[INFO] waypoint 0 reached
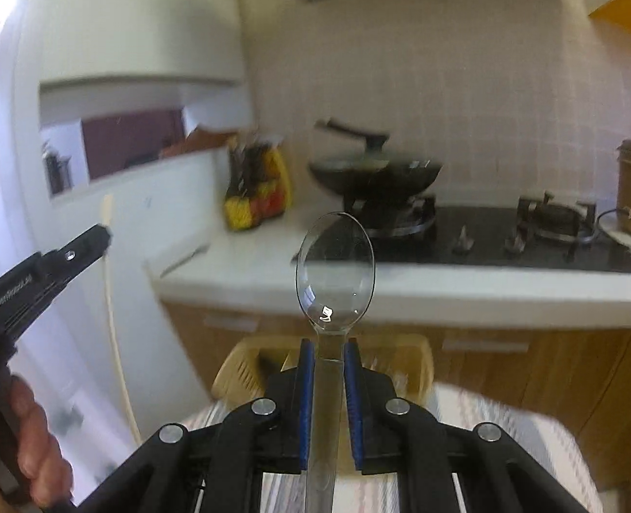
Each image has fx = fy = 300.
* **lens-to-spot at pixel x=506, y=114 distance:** 27.2 inches
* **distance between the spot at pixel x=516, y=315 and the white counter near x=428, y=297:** 5.3 inches
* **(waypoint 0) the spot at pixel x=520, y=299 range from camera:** 13.1 inches
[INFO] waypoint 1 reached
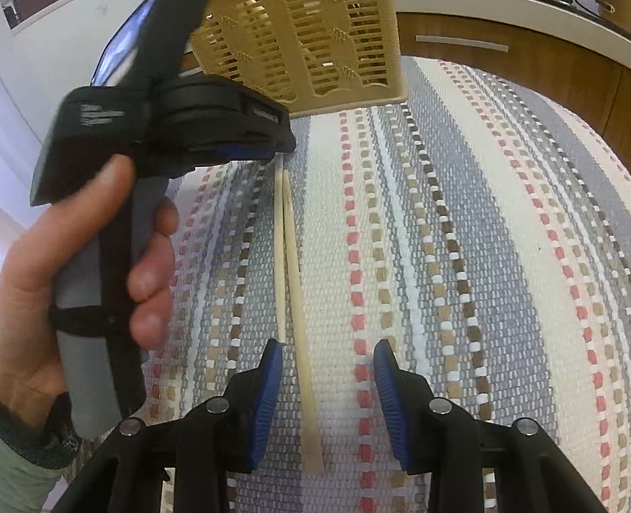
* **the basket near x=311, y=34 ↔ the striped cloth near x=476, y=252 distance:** 8.2 inches
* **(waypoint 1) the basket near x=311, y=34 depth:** 7.7 inches
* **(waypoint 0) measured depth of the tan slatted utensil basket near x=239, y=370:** 10.7 inches
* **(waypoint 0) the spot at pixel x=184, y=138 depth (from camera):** 45.2 inches
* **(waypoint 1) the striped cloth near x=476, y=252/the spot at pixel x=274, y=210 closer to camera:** The striped cloth near x=476, y=252
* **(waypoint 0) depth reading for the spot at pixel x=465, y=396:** 12.5 inches
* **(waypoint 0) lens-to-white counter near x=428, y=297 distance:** 15.3 inches
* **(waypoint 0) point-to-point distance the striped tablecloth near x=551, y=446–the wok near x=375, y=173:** 20.1 inches
